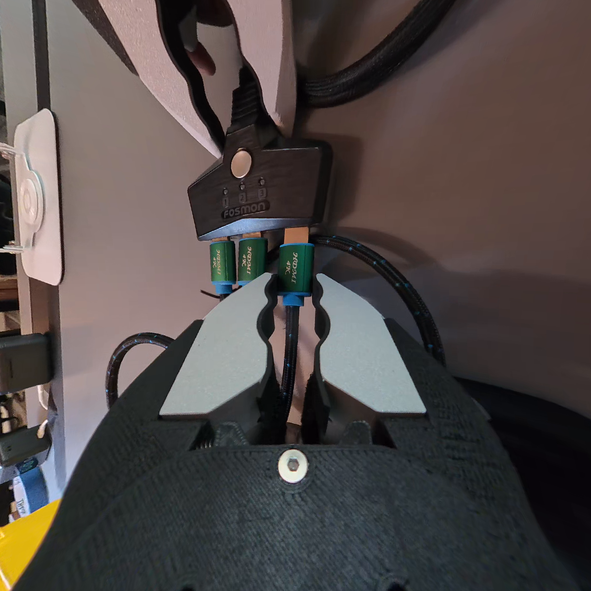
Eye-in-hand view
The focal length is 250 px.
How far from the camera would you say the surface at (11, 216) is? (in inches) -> 46 inches.
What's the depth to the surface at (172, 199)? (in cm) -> 21 centimeters.
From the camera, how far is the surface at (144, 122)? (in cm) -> 22 centimeters.
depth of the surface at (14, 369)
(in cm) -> 36 centimeters.
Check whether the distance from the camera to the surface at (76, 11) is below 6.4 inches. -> No.
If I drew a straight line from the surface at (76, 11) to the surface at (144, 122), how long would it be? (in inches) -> 7 inches.
